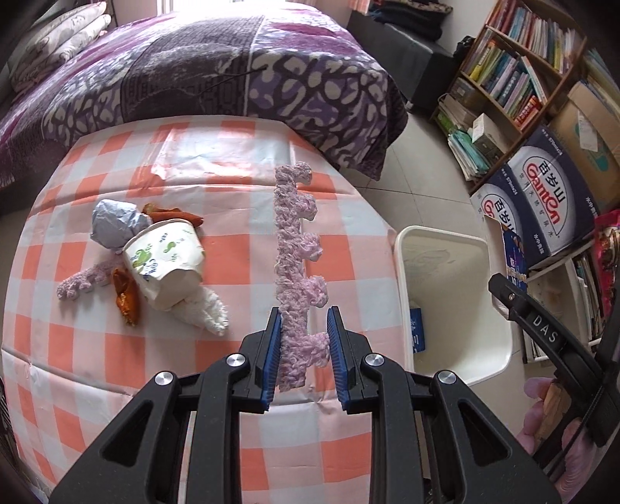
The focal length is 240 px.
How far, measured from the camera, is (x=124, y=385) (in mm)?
164

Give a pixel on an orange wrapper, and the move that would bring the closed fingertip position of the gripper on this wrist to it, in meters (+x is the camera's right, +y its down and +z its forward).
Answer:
(126,296), offset (-0.178, 0.004, 0.056)

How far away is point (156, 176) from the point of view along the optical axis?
0.840 feet

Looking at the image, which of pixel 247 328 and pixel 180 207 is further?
pixel 180 207

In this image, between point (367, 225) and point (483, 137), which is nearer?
point (367, 225)

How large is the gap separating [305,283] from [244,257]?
0.14 metres

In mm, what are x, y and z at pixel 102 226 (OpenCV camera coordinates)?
(-218, -32, 186)

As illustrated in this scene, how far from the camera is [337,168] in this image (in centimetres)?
46.8

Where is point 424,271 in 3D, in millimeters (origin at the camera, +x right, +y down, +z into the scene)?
(230, 29, 420)

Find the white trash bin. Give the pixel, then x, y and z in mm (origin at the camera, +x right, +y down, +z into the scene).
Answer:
[499,348], at (315, 149, 270)

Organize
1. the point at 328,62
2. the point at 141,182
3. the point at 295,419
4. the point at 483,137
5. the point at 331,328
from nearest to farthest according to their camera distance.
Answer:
the point at 331,328, the point at 295,419, the point at 141,182, the point at 328,62, the point at 483,137

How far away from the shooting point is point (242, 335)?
0.699ft

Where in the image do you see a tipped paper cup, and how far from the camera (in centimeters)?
(165,267), 16.8 centimeters

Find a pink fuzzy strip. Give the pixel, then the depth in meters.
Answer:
(297, 271), 0.126 meters

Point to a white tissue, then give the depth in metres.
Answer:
[205, 312], 0.186 metres

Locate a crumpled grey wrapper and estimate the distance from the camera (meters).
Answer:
(116, 226), 0.188 meters

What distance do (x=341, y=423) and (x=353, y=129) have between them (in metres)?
0.45

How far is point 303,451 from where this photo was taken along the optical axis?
174 millimetres

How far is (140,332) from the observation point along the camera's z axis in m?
0.19

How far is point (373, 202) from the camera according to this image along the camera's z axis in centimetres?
65.8

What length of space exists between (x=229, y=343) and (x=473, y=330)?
407 millimetres

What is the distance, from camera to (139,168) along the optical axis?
0.26 m

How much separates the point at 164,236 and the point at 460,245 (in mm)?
410
